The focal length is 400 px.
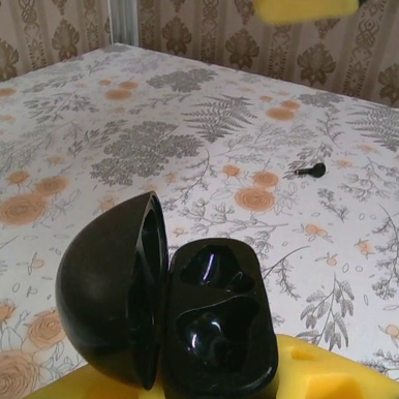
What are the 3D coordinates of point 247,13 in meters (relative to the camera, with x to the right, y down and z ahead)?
(0.086, -0.328, 0.715)

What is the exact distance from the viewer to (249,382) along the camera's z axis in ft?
0.199

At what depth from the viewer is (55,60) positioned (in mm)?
725

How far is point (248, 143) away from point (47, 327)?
1.046 ft

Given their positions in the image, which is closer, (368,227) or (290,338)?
(290,338)

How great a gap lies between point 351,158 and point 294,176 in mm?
90

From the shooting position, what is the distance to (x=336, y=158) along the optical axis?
1.565 feet

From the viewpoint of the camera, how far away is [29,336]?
10.42 inches

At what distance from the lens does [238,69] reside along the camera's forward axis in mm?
778

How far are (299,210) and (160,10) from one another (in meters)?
0.581

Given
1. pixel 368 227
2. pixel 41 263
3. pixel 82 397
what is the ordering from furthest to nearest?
pixel 368 227
pixel 41 263
pixel 82 397

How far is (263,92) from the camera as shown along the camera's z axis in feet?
2.097

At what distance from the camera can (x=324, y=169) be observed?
1.427 feet

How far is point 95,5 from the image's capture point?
2.527 ft

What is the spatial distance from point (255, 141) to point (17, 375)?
1.183ft

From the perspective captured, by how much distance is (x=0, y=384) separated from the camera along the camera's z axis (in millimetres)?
238

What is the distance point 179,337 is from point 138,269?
0.014 m

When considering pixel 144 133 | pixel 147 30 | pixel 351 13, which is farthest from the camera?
pixel 147 30

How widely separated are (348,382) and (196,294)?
0.032 meters

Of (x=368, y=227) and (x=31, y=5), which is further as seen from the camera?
(x=31, y=5)

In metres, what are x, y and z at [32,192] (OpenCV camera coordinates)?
(-0.161, -0.006, 0.394)

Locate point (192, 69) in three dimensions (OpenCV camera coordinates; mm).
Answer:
(-11, -227, 711)
